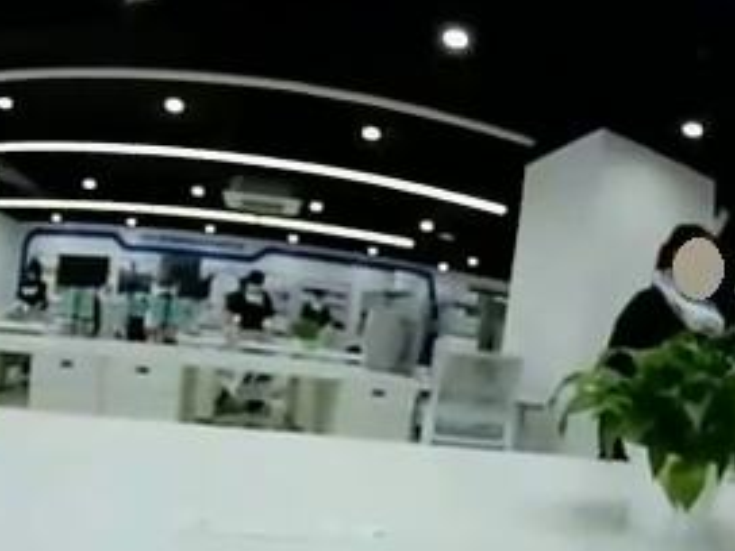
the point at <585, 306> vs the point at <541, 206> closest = the point at <585, 306>
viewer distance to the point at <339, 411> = 2.83 metres
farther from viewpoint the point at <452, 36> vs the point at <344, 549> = the point at <452, 36>
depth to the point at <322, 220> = 5.44 metres
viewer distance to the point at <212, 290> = 5.37 metres
